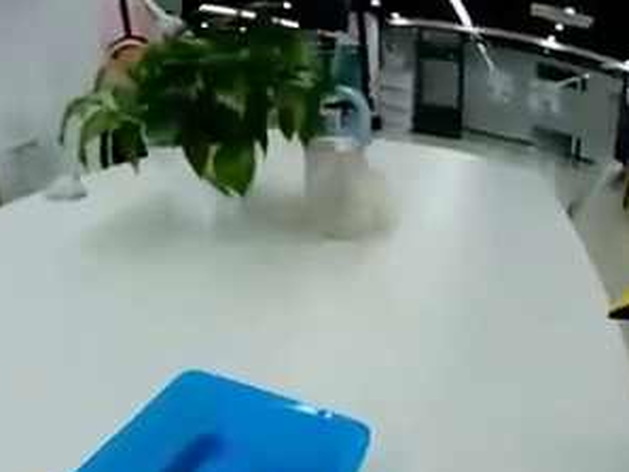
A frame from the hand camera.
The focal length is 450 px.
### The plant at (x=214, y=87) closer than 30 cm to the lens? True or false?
False

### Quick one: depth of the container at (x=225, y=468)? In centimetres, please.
24.8 cm

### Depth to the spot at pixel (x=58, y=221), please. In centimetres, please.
72.4 cm

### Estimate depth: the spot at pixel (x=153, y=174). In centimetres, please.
104.3 cm

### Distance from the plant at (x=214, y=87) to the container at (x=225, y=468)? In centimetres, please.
44.1 cm

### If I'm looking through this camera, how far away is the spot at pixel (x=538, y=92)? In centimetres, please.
543.0 cm

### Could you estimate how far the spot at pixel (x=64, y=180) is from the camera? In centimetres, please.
87.9 cm

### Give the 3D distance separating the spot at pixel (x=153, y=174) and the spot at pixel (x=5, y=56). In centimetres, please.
275.9 cm

